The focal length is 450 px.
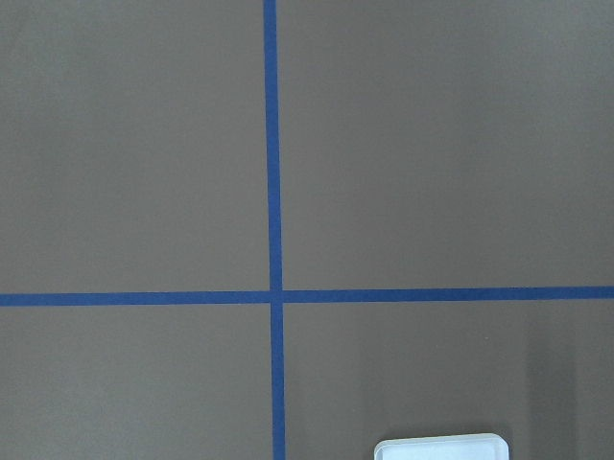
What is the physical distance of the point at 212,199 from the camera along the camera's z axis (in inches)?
13.88

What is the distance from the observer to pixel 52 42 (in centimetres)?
35.0

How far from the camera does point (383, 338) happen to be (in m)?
0.355

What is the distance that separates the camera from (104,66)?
350 mm

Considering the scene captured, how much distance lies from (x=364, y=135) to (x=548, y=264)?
0.178 m

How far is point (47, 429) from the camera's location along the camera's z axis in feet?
1.171

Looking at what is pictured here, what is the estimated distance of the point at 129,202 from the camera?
35.3 centimetres

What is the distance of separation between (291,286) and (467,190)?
159 mm

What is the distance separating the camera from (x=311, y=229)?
353 mm

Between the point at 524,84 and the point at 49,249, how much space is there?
0.397 metres

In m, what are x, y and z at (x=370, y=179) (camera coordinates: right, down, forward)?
(0.050, -0.042, 0.352)

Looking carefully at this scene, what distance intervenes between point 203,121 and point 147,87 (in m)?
0.052

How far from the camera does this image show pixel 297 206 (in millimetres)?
353

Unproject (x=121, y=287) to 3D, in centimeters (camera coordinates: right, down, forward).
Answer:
(-14.8, 4.4, 35.4)

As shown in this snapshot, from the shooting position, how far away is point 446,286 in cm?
35.4

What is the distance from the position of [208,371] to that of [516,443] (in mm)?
253

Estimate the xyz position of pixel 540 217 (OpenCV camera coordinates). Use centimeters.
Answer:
(18.4, -1.2, 35.3)

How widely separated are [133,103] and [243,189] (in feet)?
0.357
